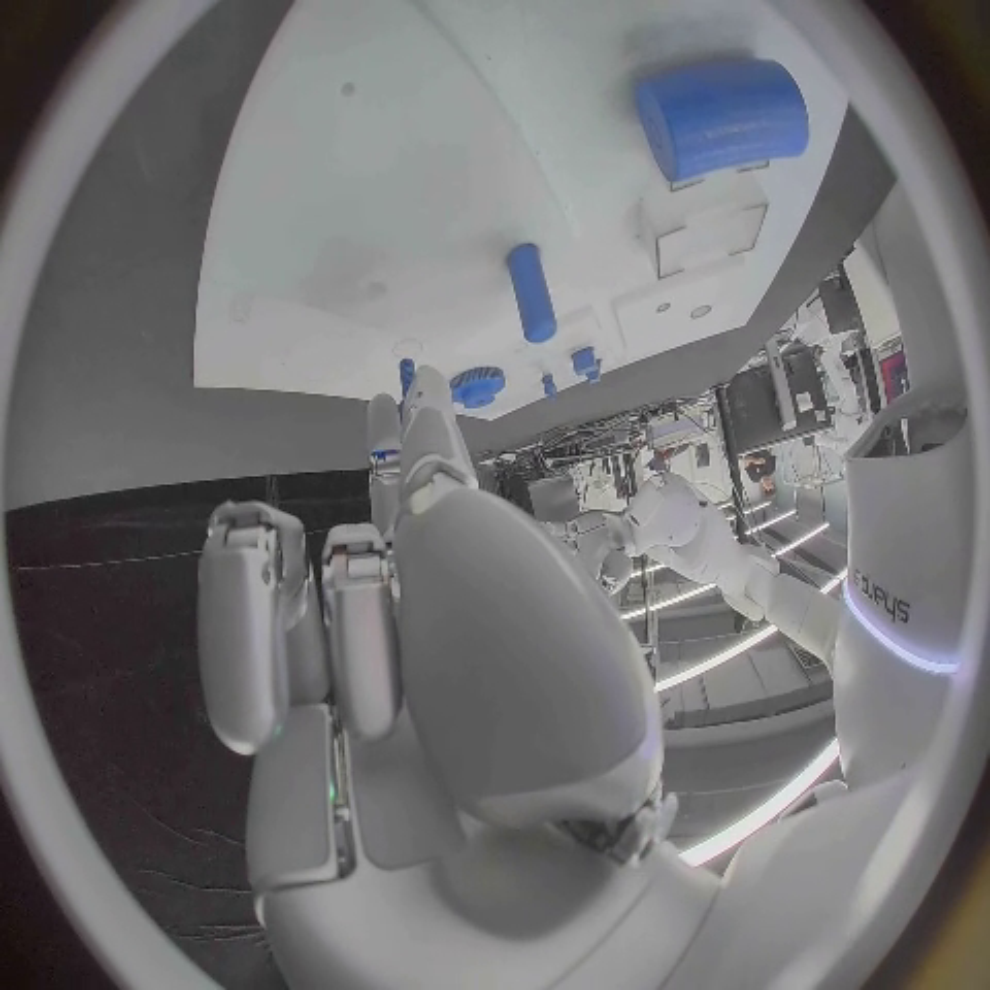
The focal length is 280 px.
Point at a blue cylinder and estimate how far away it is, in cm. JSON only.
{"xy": [524, 262], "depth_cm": 11.5}
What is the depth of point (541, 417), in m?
0.564
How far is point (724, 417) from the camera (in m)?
0.542
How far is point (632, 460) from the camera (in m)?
1.185
